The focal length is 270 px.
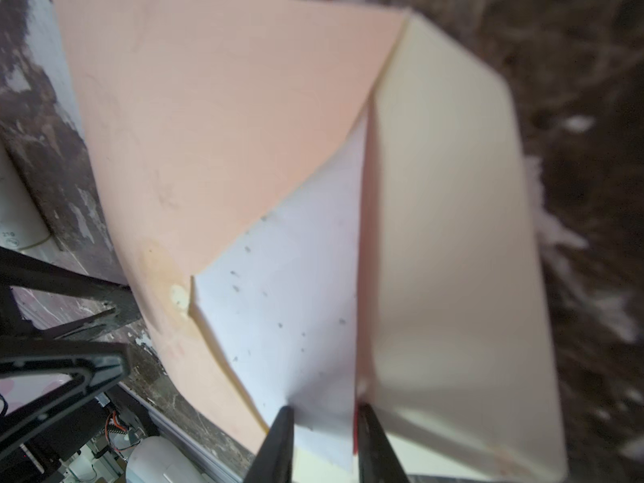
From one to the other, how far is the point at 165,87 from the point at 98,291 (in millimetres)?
123

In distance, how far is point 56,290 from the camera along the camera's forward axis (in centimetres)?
13.5

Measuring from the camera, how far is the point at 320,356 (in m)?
0.081

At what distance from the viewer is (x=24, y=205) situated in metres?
0.176

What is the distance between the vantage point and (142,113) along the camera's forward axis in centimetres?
7.6

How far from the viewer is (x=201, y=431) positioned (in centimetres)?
22.6

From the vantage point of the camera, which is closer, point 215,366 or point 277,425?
point 277,425

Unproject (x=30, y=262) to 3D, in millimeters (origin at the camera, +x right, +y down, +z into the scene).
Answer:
(-142, 9, 133)

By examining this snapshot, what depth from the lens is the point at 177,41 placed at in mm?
61

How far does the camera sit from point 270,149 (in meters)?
0.058

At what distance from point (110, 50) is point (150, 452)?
0.324 meters

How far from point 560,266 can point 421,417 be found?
0.053 m

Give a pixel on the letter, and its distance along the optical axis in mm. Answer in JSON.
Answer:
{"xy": [287, 300], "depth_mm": 75}

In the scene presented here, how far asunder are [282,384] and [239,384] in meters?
0.029

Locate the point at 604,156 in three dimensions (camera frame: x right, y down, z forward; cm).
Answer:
(4.2, -1.2, 3.9)

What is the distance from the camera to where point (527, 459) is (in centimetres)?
6.8

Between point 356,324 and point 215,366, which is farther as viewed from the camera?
point 215,366

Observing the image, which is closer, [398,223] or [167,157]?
[398,223]
